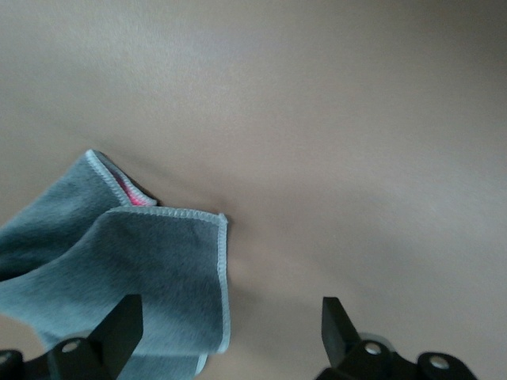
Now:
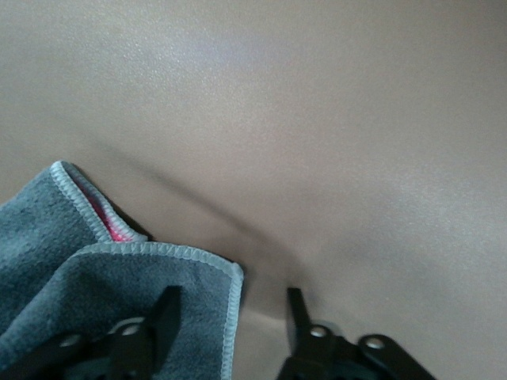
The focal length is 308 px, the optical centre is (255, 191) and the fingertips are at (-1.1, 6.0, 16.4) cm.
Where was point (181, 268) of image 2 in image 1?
[180, 225]
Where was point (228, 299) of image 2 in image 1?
[217, 241]
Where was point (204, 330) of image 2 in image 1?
[202, 264]
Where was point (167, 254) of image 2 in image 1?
[169, 215]
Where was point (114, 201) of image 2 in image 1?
[131, 176]
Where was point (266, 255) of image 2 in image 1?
[244, 211]
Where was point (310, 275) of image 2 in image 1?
[276, 222]
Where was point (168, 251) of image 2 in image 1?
[169, 213]
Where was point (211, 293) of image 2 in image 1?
[204, 241]
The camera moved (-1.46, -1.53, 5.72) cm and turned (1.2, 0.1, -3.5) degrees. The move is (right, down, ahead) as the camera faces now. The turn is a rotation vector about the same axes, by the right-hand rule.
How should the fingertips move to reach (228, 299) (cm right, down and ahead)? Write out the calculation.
In image 1: (217, 241)
Lens distortion: small
With the camera's turn undone = (217, 241) rotated by (-1.2, -0.1, 3.5) degrees = (213, 245)
Shift in y = 245 - 299 = -54 px
Pixels from centre = 245 - 191 = 54 px
Depth = (focal length · move down - pixels from centre · move ahead) / shift = (308 · (-1.53) - 54 · 5.72) / (-54) = (-471.24 - 308.88) / (-54) = -780.12 / (-54) = 14.4 cm
Right of the camera = (x - centre x) · depth / focal length = (228 - 255) · 14.4 / 308 = -1.3 cm
Down from the camera = (y - centre y) · depth / focal length = (299 - 191) · 14.4 / 308 = 5.0 cm
From the fingertips = (right, down, depth) - fingertips = (-1.3, 5.0, 14.4) - (-1.1, 6.0, 16.4) = (-0.2, -1.0, -2.0) cm
Between the fingers? maybe
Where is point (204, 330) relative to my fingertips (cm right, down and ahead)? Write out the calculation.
In image 1: (202, 264)
Lens distortion: small
With the camera's turn undone = (202, 264) rotated by (-1.2, -0.1, 3.5) degrees = (197, 267)
Shift in y = 267 - 330 = -63 px
Pixels from centre = 267 - 191 = 76 px
Depth = (focal length · move down - pixels from centre · move ahead) / shift = (308 · (-1.53) - 76 · 5.72) / (-63) = (-471.24 - 434.72) / (-63) = -905.96 / (-63) = 14.4 cm
Right of the camera = (x - centre x) · depth / focal length = (204 - 255) · 14.4 / 308 = -2.4 cm
Down from the camera = (y - centre y) · depth / focal length = (330 - 191) · 14.4 / 308 = 6.5 cm
From the fingertips = (right, down, depth) - fingertips = (-2.4, 6.5, 14.4) - (-1.1, 6.0, 16.4) = (-1.3, 0.5, -2.0) cm
Between the fingers? yes
